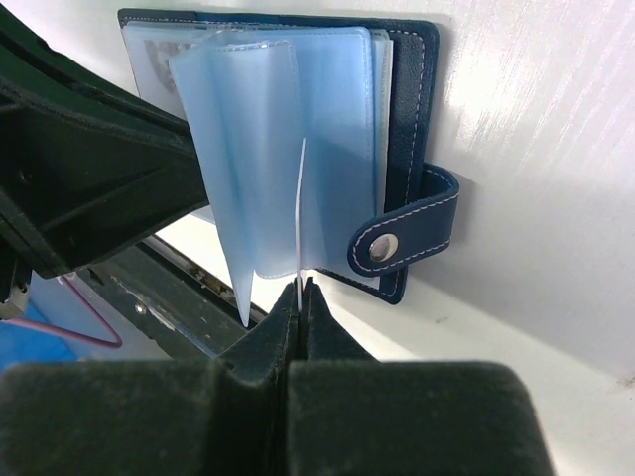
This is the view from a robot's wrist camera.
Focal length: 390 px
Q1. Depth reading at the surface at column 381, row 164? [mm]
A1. 131 mm

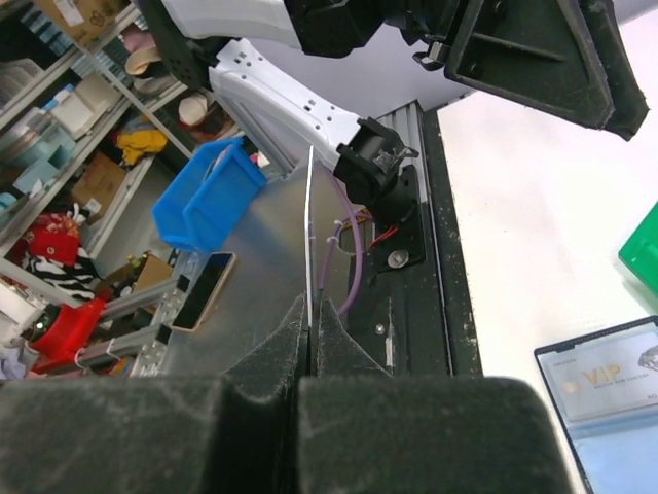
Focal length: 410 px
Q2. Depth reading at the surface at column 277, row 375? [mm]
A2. 77 mm

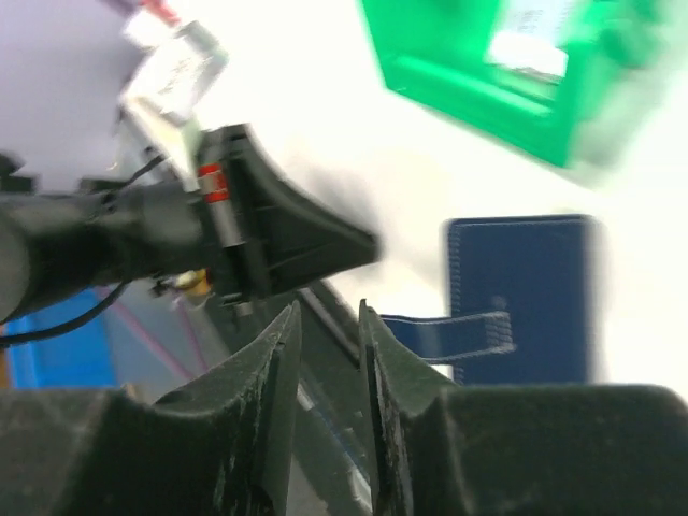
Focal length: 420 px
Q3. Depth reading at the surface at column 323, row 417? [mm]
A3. 354 mm

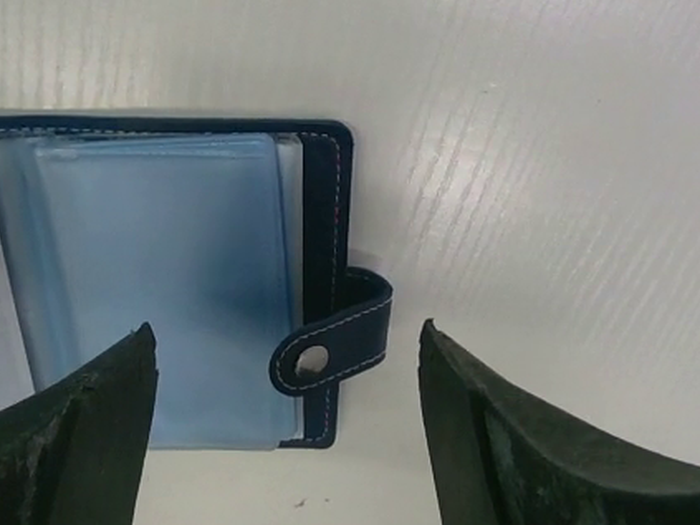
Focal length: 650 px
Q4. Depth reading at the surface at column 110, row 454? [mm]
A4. 112 mm

